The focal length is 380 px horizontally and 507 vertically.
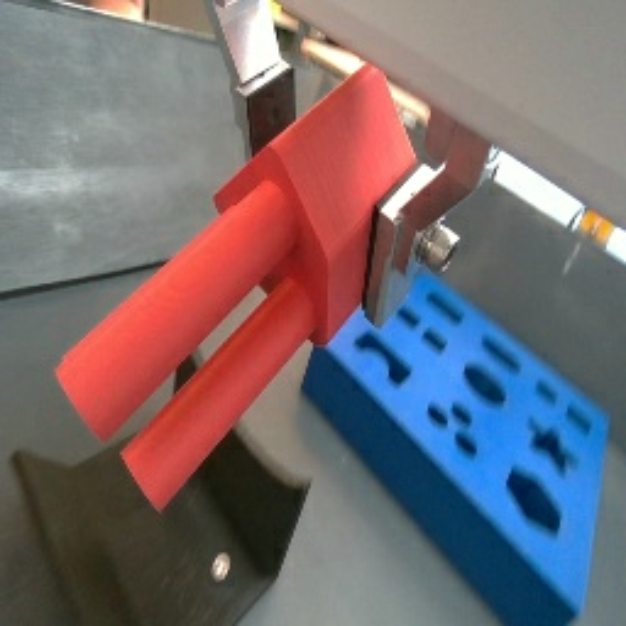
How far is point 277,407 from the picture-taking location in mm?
337

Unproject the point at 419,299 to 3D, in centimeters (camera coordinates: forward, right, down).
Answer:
(43.9, 13.1, -1.2)

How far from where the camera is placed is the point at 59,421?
265 mm

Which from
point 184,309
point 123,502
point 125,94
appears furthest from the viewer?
point 125,94

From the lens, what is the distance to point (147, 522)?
0.233m

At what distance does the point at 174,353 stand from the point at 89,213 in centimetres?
33.3

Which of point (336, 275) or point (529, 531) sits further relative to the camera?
point (529, 531)

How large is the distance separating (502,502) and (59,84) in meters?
0.474

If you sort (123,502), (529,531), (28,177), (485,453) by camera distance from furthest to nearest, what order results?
(28,177) → (485,453) → (529,531) → (123,502)

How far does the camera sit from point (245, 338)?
0.120m

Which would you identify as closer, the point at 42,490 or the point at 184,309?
the point at 184,309

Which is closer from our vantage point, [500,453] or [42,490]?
[42,490]

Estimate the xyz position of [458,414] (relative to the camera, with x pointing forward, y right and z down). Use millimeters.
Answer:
(333, 134, 67)

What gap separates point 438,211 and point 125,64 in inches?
16.68

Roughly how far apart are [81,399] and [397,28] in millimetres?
90

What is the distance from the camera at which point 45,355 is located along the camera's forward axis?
0.296 metres

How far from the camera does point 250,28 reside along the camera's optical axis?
0.137 metres

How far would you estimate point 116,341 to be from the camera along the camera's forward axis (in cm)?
9.0

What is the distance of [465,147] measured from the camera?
0.099 metres

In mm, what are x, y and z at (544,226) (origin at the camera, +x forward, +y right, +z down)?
(490, 308, -84)

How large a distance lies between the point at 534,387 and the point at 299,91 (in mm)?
459

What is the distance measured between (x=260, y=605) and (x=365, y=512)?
10.0 centimetres

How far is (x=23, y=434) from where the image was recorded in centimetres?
25.2
